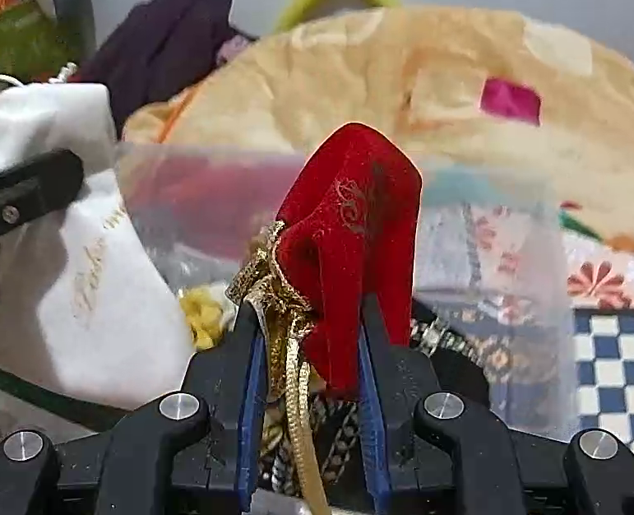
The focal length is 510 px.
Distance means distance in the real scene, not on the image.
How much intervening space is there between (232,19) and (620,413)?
159.2 centimetres

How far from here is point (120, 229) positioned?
0.525 ft

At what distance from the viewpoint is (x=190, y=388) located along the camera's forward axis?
8.8cm

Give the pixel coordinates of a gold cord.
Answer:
(308, 465)

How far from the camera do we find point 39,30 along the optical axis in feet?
4.439

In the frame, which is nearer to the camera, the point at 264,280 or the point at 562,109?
the point at 264,280

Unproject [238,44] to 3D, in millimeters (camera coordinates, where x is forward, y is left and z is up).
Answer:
(867, 145, 387)

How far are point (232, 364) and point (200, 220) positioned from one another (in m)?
0.190

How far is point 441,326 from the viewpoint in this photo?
0.707 ft

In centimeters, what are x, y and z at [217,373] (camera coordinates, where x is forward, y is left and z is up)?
(9.2, 1.8, -2.2)

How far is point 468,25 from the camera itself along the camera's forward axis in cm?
67.0

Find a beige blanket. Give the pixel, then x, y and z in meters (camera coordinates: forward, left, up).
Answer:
(399, 85), at (0.668, -0.115, 0.235)

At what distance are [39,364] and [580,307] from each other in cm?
24.5

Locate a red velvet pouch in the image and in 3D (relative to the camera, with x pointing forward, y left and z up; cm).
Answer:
(355,249), at (11.1, -0.8, 0.2)

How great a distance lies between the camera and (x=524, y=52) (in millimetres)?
646

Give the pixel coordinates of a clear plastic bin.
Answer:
(490,249)

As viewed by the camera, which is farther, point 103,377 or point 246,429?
point 103,377

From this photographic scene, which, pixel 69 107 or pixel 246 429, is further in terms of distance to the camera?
pixel 69 107

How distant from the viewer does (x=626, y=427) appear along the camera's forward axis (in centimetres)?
18.8

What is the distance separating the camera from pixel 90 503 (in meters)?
0.068

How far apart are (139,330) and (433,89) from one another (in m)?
0.591
